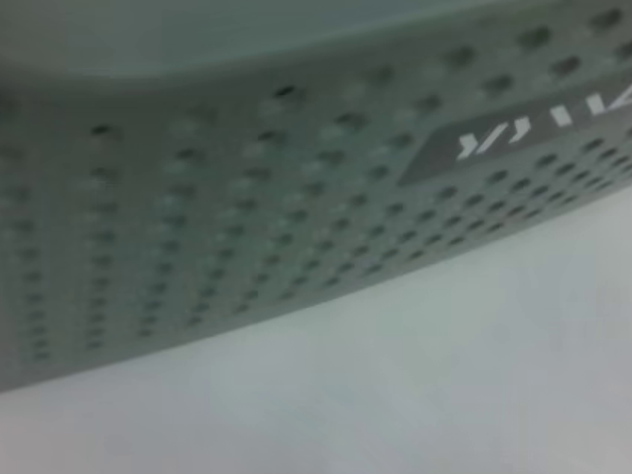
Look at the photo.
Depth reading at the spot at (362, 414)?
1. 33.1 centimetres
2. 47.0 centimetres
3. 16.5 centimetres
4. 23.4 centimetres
4. 23.4 centimetres
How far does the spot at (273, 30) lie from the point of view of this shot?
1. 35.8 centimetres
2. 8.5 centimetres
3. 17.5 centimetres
2. 8.5 centimetres
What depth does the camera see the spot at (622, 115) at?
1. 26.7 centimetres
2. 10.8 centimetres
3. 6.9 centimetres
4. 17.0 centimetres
4. 17.0 centimetres
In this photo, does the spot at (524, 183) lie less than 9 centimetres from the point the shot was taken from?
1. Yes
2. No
2. No
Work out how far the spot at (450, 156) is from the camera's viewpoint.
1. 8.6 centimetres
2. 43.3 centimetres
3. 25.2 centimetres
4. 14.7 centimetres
4. 14.7 centimetres
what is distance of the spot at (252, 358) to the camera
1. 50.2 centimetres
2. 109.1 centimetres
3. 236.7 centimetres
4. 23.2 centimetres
4. 23.2 centimetres
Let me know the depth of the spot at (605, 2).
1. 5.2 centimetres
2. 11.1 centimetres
2. 11.1 centimetres
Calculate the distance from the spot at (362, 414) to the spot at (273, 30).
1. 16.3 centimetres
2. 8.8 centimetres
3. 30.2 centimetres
1. 16.3 centimetres
